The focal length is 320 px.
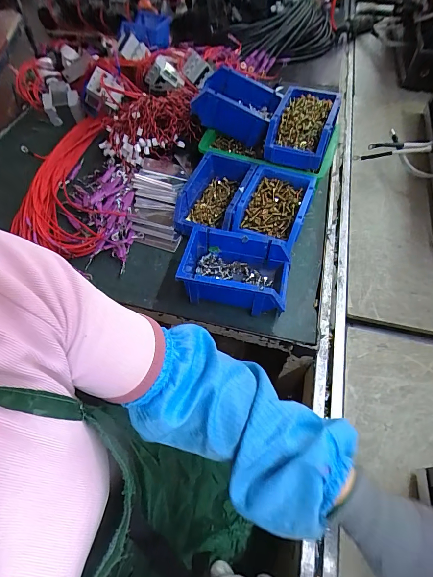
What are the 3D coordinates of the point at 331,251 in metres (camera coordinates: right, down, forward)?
(0.215, -0.069, 0.601)

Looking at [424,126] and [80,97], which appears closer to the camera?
[80,97]

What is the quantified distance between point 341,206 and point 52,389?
0.634 metres

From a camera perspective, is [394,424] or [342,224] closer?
[394,424]

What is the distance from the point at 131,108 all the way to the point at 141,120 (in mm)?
28

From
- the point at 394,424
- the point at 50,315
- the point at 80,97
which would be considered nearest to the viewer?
the point at 50,315

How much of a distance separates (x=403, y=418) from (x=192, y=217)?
1.475 feet

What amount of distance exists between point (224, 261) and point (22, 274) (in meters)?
0.361

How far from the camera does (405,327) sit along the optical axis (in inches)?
20.35

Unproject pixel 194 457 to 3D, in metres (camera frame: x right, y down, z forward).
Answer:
(-0.034, 0.259, 0.493)

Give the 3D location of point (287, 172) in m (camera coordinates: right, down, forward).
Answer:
(0.128, -0.210, 0.581)

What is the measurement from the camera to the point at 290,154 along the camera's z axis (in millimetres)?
569

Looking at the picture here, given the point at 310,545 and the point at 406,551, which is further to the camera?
the point at 310,545

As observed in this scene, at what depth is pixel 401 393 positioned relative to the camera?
455 millimetres

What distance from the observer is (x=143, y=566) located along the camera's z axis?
1.220 ft

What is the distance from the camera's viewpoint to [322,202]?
0.658 metres

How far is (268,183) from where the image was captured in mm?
582

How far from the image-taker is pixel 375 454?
1.362 feet

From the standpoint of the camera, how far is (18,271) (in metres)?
0.203

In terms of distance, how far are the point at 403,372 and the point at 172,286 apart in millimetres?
371

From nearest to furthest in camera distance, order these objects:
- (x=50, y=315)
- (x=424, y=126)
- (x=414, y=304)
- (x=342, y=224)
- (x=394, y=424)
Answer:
1. (x=50, y=315)
2. (x=394, y=424)
3. (x=414, y=304)
4. (x=342, y=224)
5. (x=424, y=126)

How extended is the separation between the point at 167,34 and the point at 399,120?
27.69 inches

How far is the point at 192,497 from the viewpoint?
1.516ft
